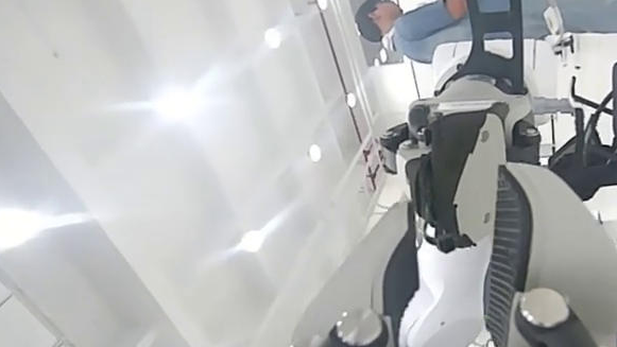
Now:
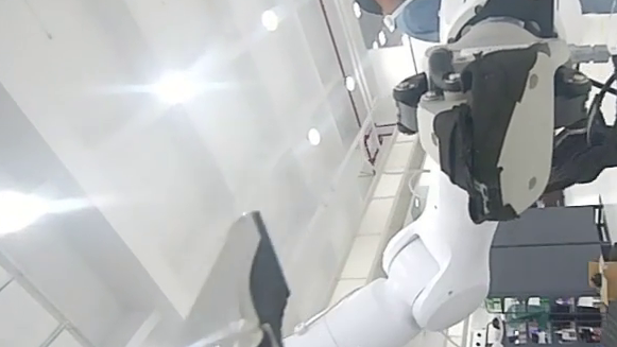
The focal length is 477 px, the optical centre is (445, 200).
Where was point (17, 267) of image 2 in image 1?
[16, 283]
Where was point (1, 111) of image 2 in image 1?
[6, 128]
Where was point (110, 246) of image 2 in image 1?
[110, 261]
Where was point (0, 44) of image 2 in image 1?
[7, 62]
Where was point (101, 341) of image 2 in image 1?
out of view
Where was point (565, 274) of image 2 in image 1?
hidden
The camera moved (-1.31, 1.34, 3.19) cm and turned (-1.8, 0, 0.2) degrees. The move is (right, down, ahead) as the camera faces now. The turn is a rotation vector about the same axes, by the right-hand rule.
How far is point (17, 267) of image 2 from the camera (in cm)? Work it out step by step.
Match in image 1: (16, 283)
Lens distortion: small
Without the rotation = (16, 283) rotated by (1.8, 0, -0.2) degrees = (18, 269)
Shift in y = 269 - 267 = 2 px, too small to triangulate
Depth ≈ 299.8 cm
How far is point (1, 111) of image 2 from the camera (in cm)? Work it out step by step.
Match in image 1: (6, 128)
Lens distortion: small
Without the rotation = (6, 128) rotated by (1.8, 0, -0.2) degrees = (3, 114)
Shift in y = 114 - 111 = 3 px, too small to triangulate
Depth ≈ 294.1 cm
